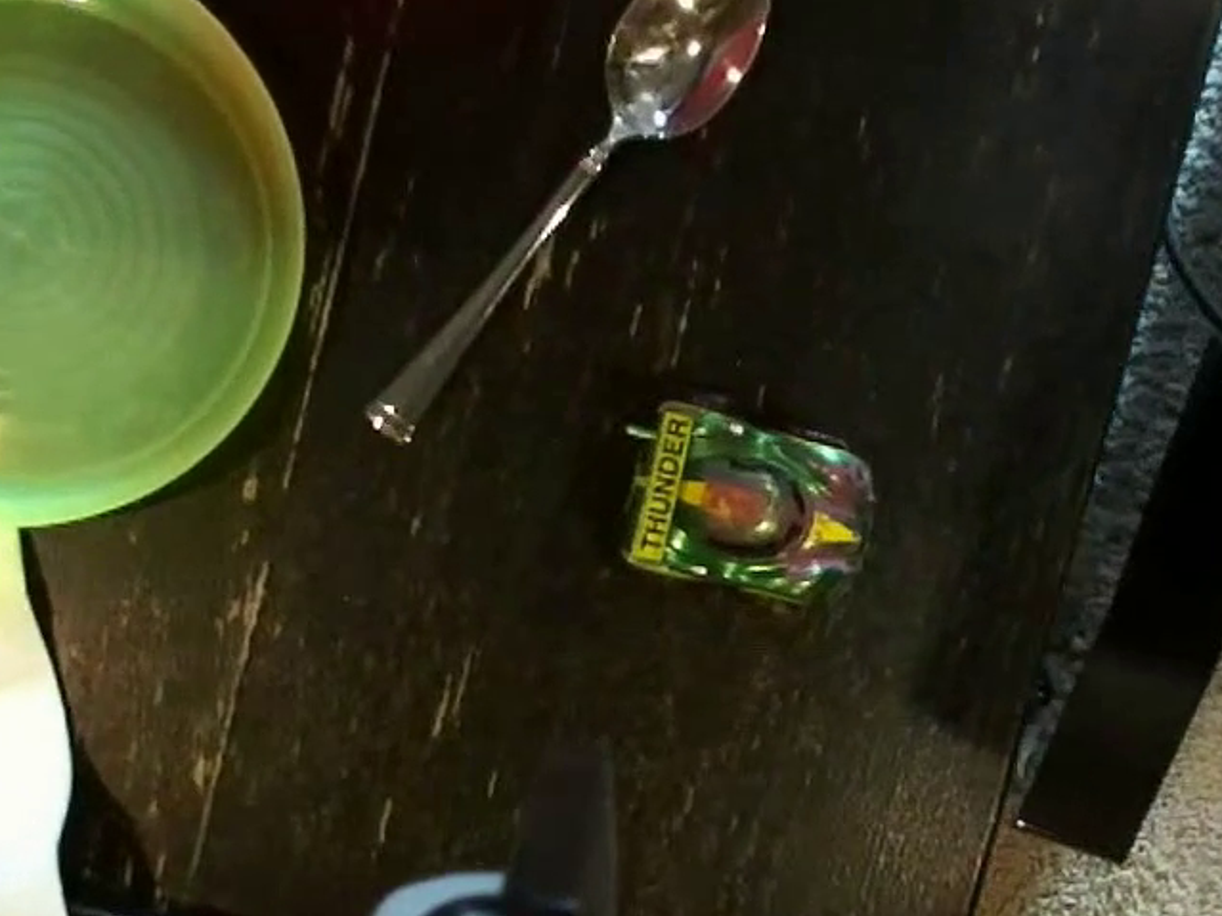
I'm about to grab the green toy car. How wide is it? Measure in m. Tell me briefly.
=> I'd estimate 0.051 m.
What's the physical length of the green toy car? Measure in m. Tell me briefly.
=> Somewhere around 0.079 m.
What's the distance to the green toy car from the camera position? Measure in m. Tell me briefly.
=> Somewhere near 0.433 m.
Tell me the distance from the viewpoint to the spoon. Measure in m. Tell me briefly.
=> Approximately 0.457 m.
